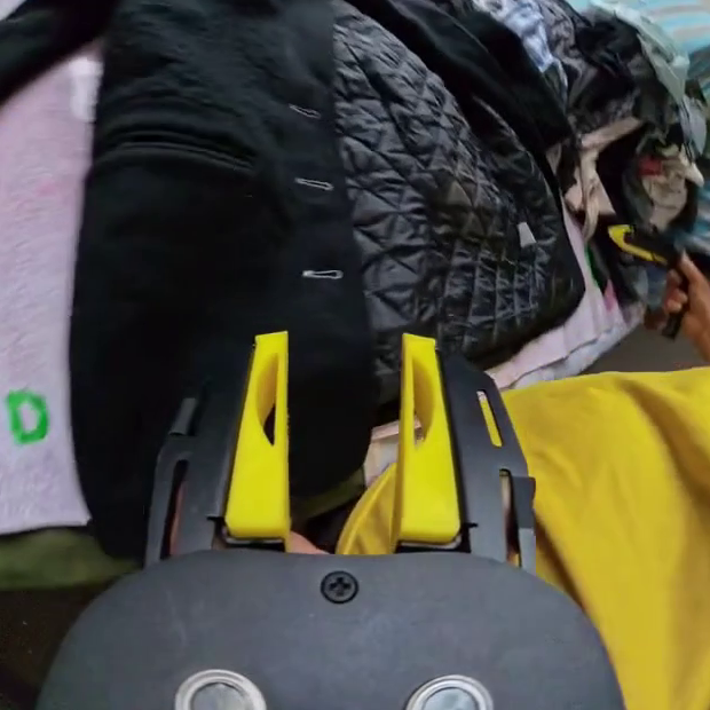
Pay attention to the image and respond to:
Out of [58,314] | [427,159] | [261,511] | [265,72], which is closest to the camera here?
[261,511]

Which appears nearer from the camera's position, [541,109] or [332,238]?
[332,238]

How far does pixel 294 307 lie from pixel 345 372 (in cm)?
6.5

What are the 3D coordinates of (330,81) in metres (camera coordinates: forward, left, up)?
(0.269, 0.021, 0.293)

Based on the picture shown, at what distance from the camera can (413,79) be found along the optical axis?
312 mm

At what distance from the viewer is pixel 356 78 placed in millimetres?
283

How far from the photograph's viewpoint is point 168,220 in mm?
170

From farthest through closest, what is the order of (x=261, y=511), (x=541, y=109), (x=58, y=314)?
(x=541, y=109)
(x=58, y=314)
(x=261, y=511)

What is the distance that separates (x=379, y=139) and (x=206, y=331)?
0.261 m

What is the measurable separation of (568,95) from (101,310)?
3.251 feet

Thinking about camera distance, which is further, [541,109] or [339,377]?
[541,109]

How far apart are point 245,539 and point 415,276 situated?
271 mm

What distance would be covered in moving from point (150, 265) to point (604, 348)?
930mm

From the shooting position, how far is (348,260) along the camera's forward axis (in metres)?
0.268

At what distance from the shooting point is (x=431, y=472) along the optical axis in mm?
75

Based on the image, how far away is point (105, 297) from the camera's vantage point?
15.3cm

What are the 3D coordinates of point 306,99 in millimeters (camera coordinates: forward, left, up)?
(253, 43, 251)

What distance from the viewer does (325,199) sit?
10.15 inches

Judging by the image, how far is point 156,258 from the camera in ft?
0.554

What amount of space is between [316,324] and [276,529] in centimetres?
19.6

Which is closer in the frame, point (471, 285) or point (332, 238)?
point (332, 238)

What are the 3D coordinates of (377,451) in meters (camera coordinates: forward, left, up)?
(0.294, -0.022, -0.090)

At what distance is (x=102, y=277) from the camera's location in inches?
5.93
